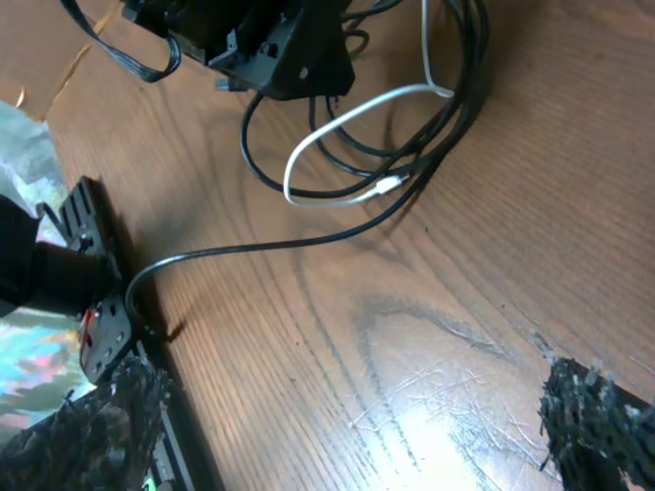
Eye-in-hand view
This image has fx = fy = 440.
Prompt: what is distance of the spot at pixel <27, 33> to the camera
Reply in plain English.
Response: Roughly 76.5 centimeters.

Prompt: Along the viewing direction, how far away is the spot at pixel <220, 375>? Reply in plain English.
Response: Maybe 34.6 centimeters.

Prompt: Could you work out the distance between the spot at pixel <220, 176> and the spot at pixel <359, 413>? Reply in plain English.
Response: Roughly 26.7 centimeters.

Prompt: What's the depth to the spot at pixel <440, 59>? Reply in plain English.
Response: It's roughly 31.7 centimeters from the lens.

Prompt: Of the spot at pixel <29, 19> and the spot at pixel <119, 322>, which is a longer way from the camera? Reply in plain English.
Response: It's the spot at pixel <29, 19>.

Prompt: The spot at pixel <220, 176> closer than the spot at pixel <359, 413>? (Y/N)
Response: N

